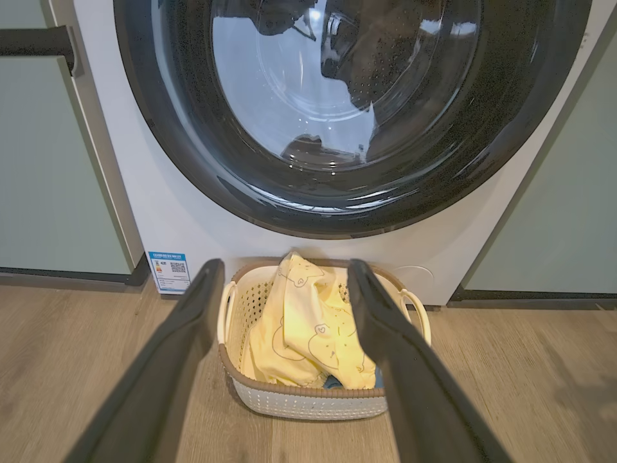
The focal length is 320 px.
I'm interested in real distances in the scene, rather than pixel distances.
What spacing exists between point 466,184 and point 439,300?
33.9 centimetres

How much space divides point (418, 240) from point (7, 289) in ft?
2.942

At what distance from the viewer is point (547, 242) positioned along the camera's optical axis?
0.575 m

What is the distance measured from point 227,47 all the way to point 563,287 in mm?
765

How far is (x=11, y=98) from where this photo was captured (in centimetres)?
36.8

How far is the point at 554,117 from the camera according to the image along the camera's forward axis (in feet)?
1.387

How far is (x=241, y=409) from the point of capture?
1.695ft

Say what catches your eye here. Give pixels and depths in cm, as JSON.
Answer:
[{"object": "door", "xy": [353, 109], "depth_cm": 42.0}, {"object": "basket", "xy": [307, 402], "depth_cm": 42.3}]

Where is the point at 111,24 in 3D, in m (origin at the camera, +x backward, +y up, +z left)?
(-0.325, 0.233, 0.221)

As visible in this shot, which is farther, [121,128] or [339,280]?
[339,280]

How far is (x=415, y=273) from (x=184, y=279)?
0.450m

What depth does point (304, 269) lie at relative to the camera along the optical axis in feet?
1.659

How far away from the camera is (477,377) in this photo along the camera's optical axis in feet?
1.980

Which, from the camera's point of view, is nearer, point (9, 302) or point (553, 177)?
point (553, 177)

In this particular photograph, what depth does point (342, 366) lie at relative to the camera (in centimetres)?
46.8

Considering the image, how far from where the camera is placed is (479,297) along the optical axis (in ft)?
2.294

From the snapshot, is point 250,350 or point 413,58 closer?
point 413,58

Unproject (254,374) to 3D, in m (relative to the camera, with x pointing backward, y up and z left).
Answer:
(-0.505, -0.231, 0.086)
